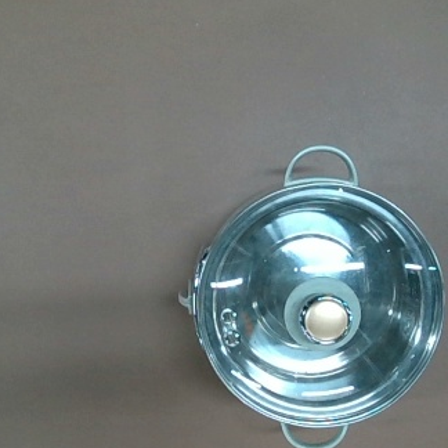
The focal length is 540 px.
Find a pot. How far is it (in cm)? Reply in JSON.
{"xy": [311, 300], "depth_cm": 47.2}
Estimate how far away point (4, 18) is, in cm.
61.5
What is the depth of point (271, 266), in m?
0.577
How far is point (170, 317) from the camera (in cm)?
65.5
